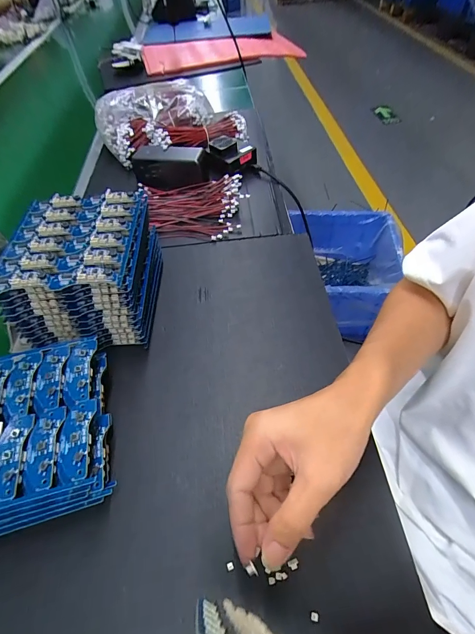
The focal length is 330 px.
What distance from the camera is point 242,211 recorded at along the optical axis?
549 millimetres

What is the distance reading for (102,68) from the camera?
3.011ft

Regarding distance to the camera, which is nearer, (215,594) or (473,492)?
(215,594)

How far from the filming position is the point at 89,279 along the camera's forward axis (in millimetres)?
312

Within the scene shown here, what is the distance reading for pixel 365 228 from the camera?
1.303 meters

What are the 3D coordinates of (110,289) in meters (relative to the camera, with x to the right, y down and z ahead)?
(-0.128, -0.028, 0.328)

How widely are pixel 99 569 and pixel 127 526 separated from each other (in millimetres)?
34

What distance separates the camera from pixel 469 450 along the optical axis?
35.7 centimetres

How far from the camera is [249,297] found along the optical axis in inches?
17.21

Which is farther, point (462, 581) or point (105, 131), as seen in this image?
point (105, 131)

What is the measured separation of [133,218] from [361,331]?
3.269ft

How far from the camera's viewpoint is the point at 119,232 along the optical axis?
0.359m

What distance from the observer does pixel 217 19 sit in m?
1.268

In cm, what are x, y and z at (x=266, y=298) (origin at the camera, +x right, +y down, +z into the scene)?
(3.9, -2.5, 43.3)

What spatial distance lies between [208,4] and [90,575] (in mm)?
1773

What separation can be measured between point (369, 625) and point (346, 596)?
21mm

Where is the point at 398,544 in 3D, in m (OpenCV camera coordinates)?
(0.131, 0.185, 0.266)

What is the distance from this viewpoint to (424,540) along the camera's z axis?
0.383 metres

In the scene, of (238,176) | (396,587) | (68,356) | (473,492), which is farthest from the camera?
(238,176)

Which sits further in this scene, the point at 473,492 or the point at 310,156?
the point at 310,156

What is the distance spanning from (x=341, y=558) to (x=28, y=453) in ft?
0.877

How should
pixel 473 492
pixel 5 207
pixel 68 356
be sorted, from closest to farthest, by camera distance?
pixel 68 356
pixel 473 492
pixel 5 207

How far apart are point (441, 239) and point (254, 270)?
231 millimetres
